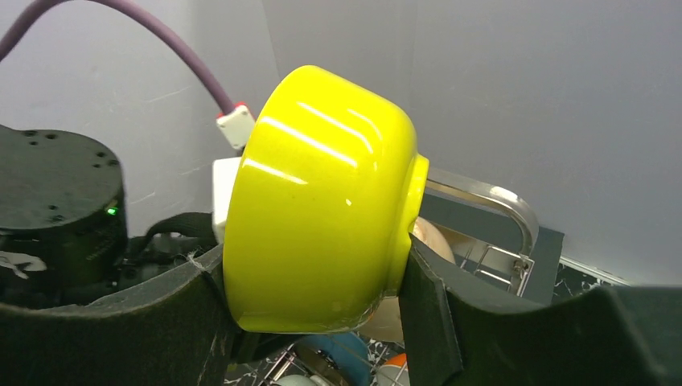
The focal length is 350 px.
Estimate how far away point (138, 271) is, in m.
0.20
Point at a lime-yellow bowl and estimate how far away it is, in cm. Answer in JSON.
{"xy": [325, 201], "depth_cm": 9.9}
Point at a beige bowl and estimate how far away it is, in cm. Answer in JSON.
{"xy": [382, 329], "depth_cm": 27.7}
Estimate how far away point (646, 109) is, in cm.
51.7
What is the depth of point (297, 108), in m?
0.10
